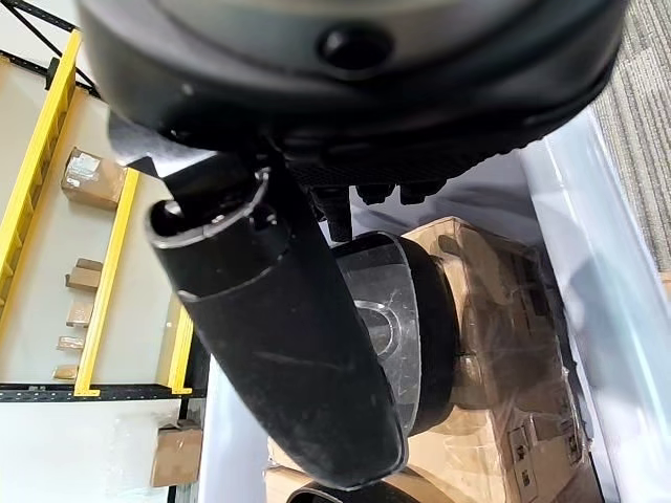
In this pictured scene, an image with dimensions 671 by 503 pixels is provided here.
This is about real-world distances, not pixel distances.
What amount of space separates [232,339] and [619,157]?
69.8cm

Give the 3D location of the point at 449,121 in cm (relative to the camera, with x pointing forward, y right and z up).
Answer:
(5.3, 1.9, 2.3)

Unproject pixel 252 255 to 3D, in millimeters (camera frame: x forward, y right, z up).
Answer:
(61, -16, 1)

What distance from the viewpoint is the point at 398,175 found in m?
0.068

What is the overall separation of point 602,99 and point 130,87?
0.754 meters

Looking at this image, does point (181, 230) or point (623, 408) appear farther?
point (623, 408)

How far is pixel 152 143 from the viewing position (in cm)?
5.5

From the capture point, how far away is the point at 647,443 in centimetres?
12.6

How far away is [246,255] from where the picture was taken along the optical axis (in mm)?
61

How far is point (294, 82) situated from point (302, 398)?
0.208 feet

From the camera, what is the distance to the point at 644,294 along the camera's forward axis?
13.4 centimetres

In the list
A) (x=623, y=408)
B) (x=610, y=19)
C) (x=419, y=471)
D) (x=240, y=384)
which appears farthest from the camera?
(x=419, y=471)

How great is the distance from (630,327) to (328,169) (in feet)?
0.504

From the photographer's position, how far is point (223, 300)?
6.3 cm

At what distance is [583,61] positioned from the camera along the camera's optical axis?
48mm

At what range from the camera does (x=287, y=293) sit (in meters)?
0.065

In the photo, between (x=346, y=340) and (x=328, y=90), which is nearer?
(x=328, y=90)

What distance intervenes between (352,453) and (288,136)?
75 millimetres

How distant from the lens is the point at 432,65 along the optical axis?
0.149 feet

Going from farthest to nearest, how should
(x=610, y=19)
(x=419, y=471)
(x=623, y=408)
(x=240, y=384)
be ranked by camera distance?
(x=419, y=471), (x=623, y=408), (x=240, y=384), (x=610, y=19)

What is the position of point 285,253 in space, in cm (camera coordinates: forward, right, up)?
(6.3, -1.0, 0.2)

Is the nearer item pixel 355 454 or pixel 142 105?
pixel 142 105
